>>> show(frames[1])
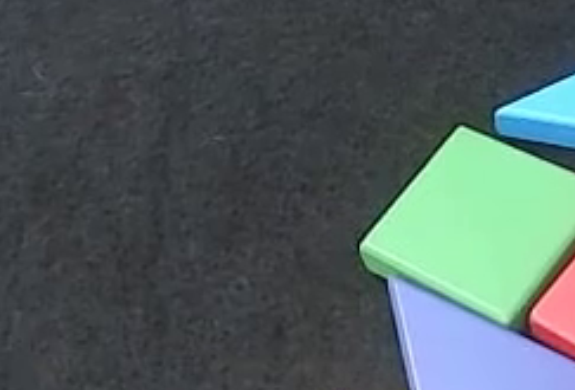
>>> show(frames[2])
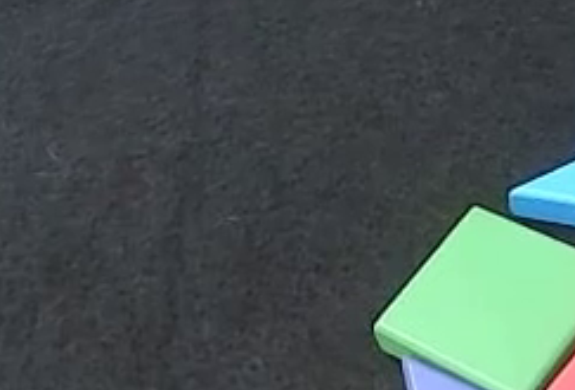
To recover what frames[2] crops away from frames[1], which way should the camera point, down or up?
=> down
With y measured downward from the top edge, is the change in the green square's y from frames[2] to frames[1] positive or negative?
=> negative
